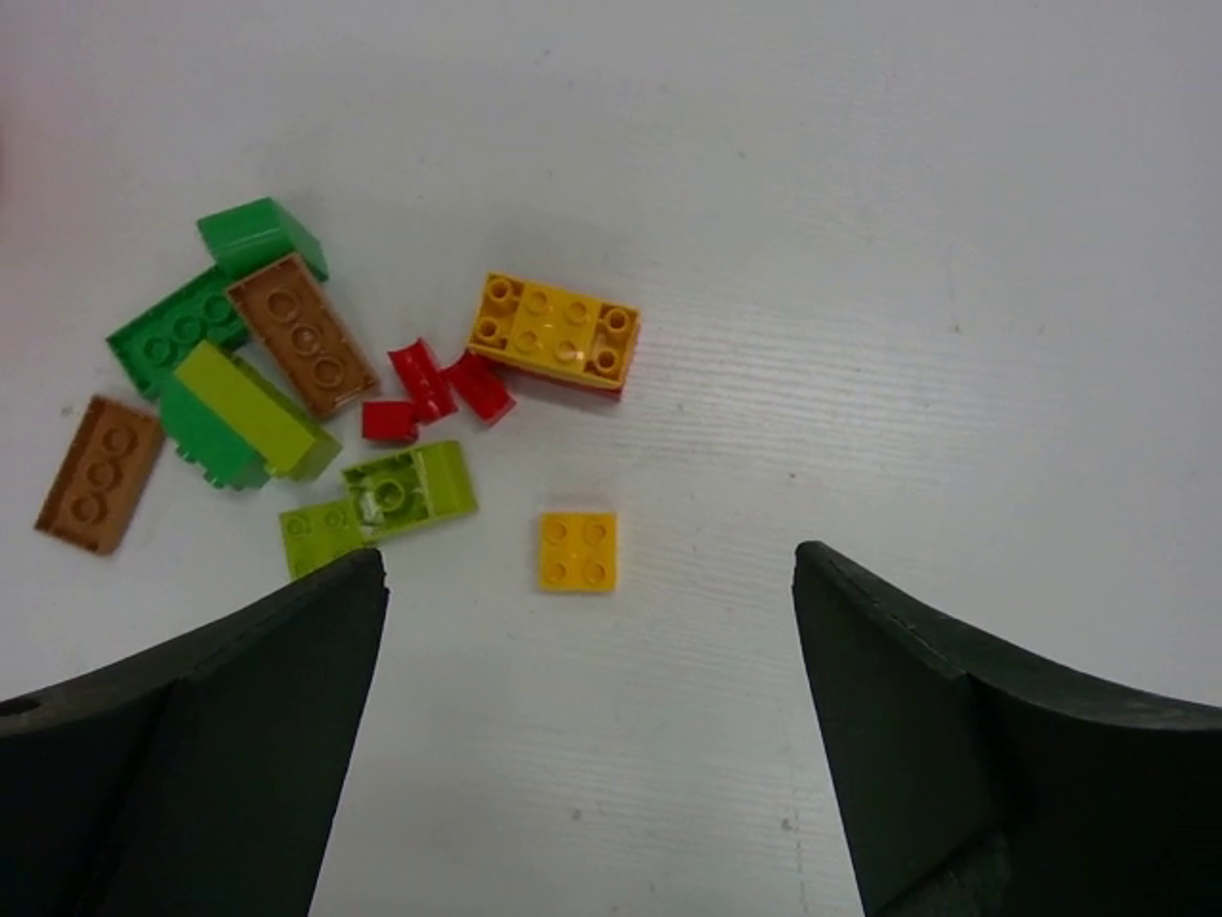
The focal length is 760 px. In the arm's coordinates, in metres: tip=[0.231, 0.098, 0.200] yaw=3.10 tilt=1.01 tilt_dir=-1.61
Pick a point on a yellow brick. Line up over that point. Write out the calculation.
Yellow brick: pixel (575, 539)
Going straight down, the gripper lands at: (609, 564)
Gap right in the image ≈ -0.013 m
Gap up in the image ≈ 0.010 m
Image right, in the arm's axes = (cos(yaw), sin(yaw)) = (cos(3.10), sin(3.10)) = (-0.999, 0.042)
Image up, in the arm's axes = (-sin(yaw), cos(yaw)) = (-0.042, -0.999)
Move = gap right × image right + gap up × image up = -0.013 × (-0.999, 0.042) + 0.010 × (-0.042, -0.999) = (0.013, -0.011) m
Target = tip + move = (0.231, 0.098) + (0.013, -0.011) = (0.244, 0.087) m
Length of the move = √(0.013² + (-0.011)²) = 0.017 m
Lined up already (within 0.02 m)? 0.017 < 0.02, so yes
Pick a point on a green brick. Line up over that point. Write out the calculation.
Green brick: pixel (256, 234)
Going straight down, the gripper lands at: (609, 564)
Gap right in the image ≈ -0.137 m
Gap up in the image ≈ 0.131 m
Image right, in the arm's axes = (cos(yaw), sin(yaw)) = (cos(3.10), sin(3.10)) = (-0.999, 0.042)
Image up, in the arm's axes = (-sin(yaw), cos(yaw)) = (-0.042, -0.999)
Move = gap right × image right + gap up × image up = -0.137 × (-0.999, 0.042) + 0.131 × (-0.042, -0.999) = (0.131, -0.137) m
Target = tip + move = (0.231, 0.098) + (0.131, -0.137) = (0.362, -0.039) m
Length of the move = √(0.131² + (-0.137)²) = 0.190 m
Lined up already (within 0.02 m)? 0.190 ≥ 0.02, so no
